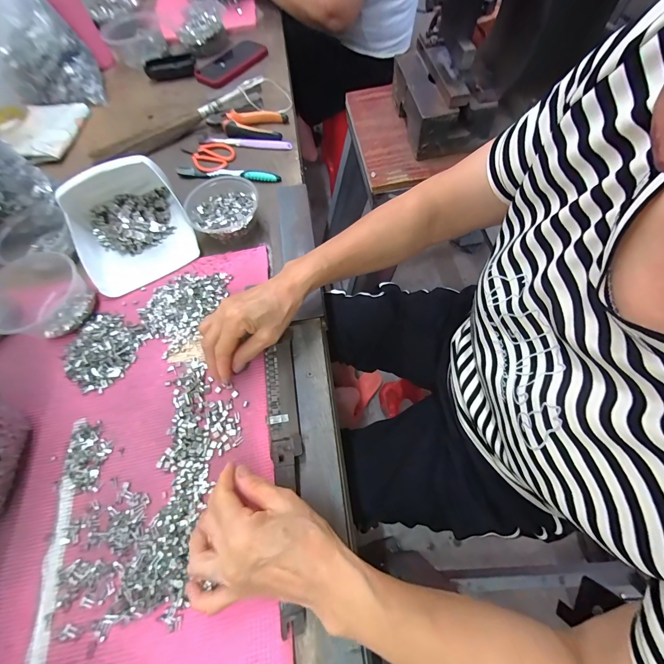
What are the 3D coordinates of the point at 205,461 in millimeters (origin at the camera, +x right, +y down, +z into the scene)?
(-136, 138, 347)

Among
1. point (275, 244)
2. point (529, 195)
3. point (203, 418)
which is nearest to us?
point (529, 195)

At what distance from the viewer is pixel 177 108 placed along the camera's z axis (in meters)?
0.65

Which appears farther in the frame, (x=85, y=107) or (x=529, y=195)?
(x=85, y=107)

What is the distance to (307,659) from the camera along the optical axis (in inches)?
11.32

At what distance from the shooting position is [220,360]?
33.5 cm

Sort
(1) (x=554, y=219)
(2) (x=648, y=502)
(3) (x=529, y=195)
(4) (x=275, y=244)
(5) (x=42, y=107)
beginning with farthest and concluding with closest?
(5) (x=42, y=107) → (4) (x=275, y=244) → (3) (x=529, y=195) → (1) (x=554, y=219) → (2) (x=648, y=502)

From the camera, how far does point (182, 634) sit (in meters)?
0.29

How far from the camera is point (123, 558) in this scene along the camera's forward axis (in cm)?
32.0

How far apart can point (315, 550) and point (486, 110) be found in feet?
2.16

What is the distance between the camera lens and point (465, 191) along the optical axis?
0.33 m

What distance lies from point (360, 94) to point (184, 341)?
64.5 cm

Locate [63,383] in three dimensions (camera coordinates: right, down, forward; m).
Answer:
(-0.333, 0.062, 0.402)

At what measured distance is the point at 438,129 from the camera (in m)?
0.51

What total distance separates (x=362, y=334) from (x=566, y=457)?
38.0 cm

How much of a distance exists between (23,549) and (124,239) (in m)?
0.39

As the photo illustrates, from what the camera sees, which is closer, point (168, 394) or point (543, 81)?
point (168, 394)

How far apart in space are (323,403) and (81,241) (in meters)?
0.43

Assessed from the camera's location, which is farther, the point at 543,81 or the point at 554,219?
the point at 543,81

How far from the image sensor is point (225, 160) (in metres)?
0.55

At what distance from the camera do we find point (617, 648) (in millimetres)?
209

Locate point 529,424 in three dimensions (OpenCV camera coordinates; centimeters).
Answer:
(15.9, 7.3, 24.7)

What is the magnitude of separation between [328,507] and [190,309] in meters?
0.29
